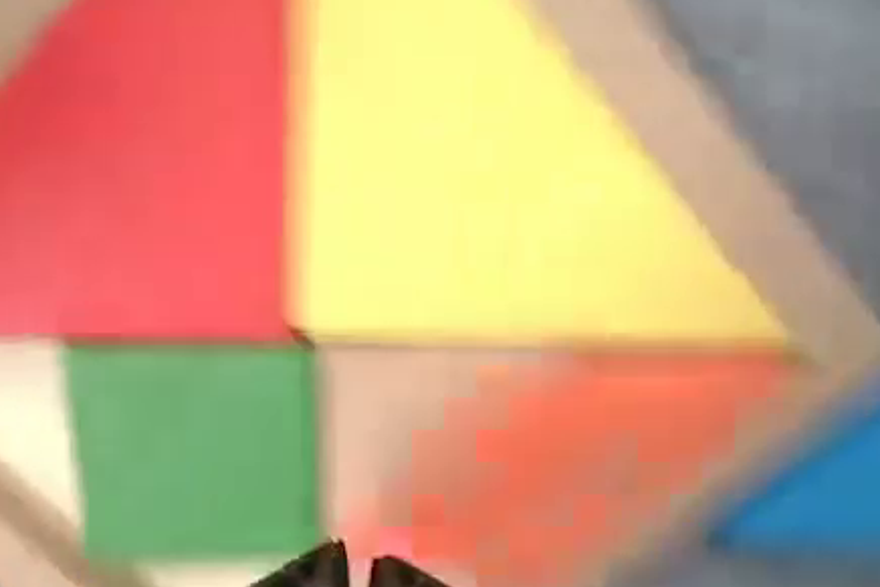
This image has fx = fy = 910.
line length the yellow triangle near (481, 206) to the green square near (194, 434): 51 millimetres
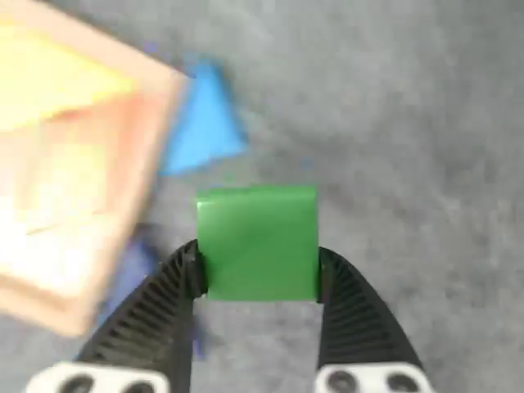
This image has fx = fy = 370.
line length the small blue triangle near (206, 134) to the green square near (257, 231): 45 millimetres
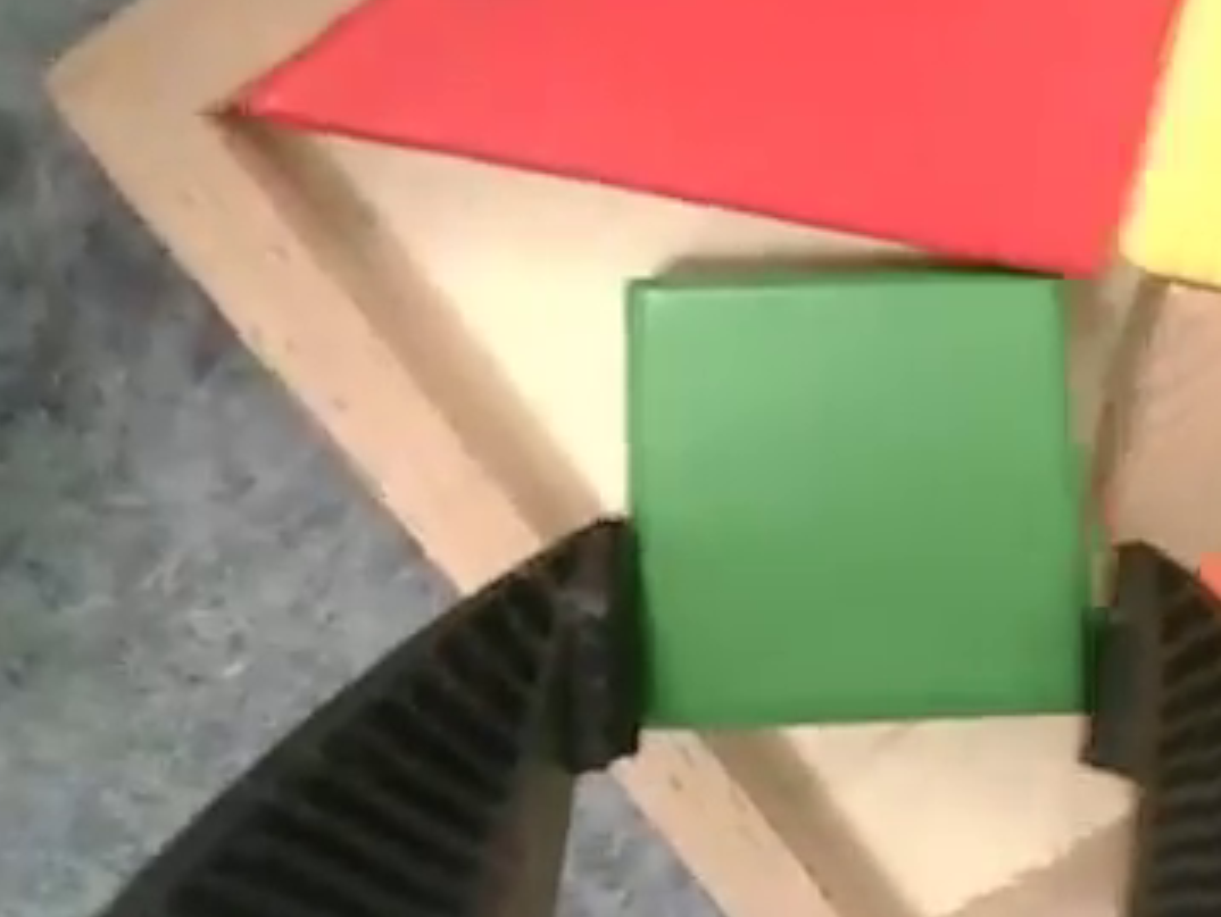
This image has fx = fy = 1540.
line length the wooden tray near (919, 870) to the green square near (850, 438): 57 millimetres
